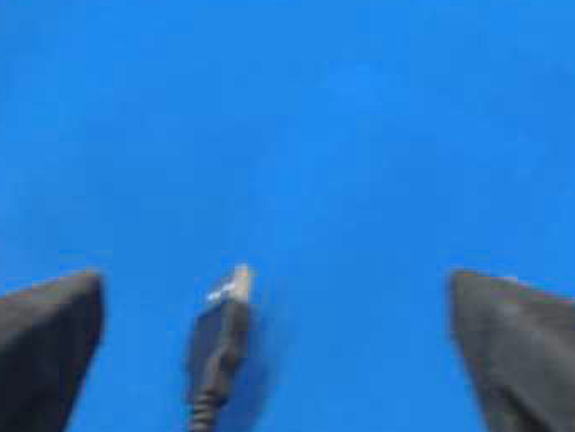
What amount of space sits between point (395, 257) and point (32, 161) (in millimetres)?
108

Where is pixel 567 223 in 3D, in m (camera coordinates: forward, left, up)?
(0.321, -0.082, -0.002)

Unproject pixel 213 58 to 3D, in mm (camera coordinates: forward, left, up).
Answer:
(357, 24, 51)

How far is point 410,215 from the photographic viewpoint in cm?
31.6

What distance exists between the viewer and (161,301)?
287mm

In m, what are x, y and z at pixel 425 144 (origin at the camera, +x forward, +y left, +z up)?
(0.337, -0.042, 0.022)

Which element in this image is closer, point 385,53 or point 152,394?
point 152,394

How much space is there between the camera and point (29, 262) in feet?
0.957

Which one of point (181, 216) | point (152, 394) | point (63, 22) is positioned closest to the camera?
point (152, 394)

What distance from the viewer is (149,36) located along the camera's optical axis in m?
0.361

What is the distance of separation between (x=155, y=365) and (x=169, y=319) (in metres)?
0.015

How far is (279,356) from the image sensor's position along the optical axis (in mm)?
279

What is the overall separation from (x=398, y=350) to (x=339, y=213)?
48 millimetres

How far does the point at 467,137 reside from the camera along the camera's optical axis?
341 millimetres

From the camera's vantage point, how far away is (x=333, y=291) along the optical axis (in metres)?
0.294

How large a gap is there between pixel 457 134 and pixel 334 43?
5.6cm

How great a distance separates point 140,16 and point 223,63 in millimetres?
36

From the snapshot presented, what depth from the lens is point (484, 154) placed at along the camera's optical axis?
1.106 ft

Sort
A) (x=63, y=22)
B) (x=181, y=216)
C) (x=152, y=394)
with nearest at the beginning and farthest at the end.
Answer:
(x=152, y=394), (x=181, y=216), (x=63, y=22)

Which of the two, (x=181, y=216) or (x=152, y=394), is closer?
(x=152, y=394)

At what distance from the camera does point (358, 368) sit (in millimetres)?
279
